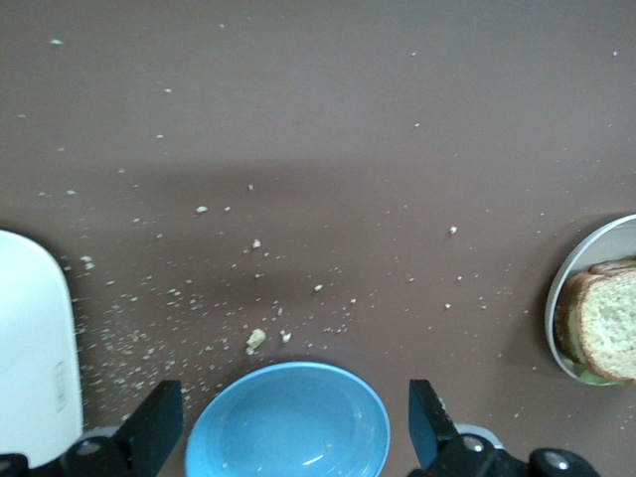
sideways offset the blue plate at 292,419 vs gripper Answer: 0.7 in to the left or so.
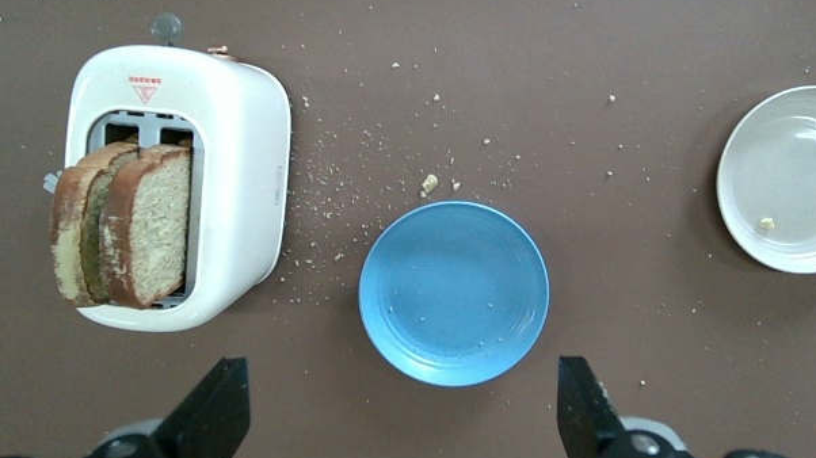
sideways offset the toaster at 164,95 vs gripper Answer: 7.6 in to the left or so.
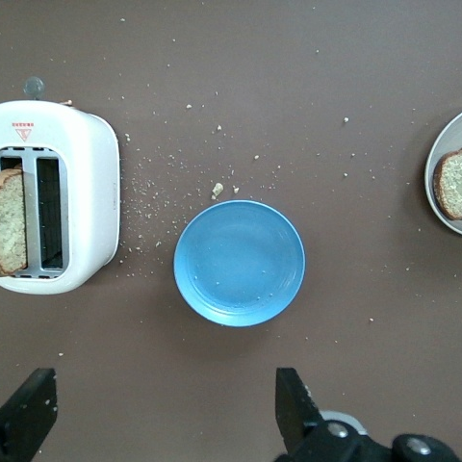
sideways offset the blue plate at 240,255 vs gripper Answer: 3.4 in to the right or so.
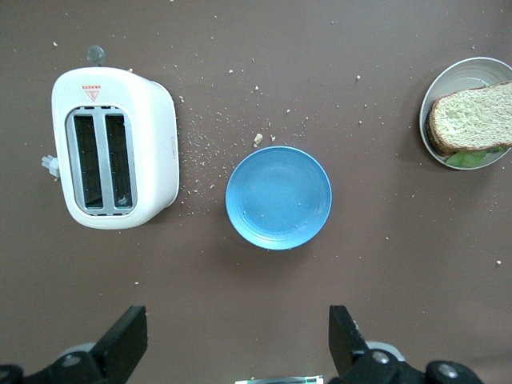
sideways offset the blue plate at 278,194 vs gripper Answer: 1.8 in to the right or so.
